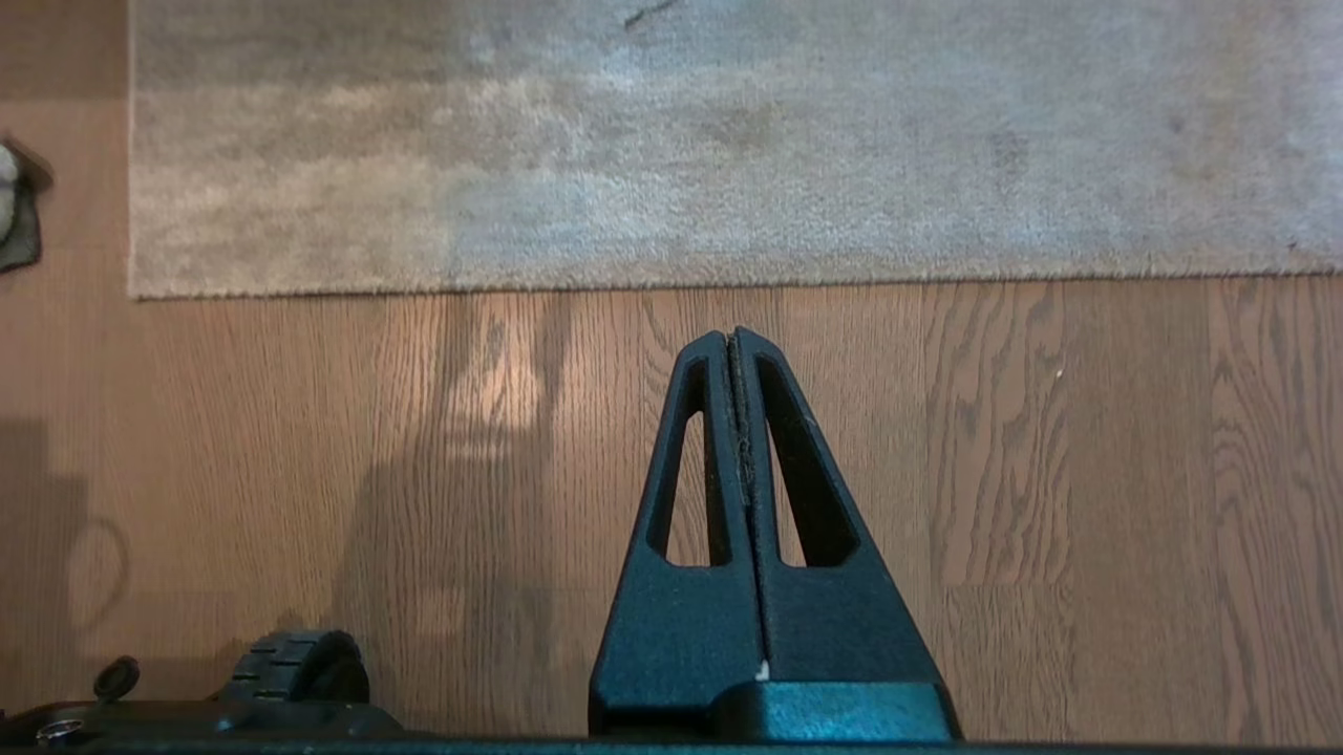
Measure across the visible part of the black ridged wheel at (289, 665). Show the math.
Real span: about 10.0 cm
Edge pixels: (237, 664), (364, 668)
Span in pixels = sqrt((364 - 237)^2 + (668 - 664)^2) = 127 px
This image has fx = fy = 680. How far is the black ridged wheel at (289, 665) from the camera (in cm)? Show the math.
Distance = focal length * real span / span in pixels = 680 * 10.0 / 127 = 53.5 cm
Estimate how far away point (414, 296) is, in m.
0.614
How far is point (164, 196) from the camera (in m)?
0.616
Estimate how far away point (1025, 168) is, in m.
0.593
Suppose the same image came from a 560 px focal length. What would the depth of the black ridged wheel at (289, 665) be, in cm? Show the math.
Distance = focal length * real span / span in pixels = 560 * 10.0 / 127 = 44.1 cm
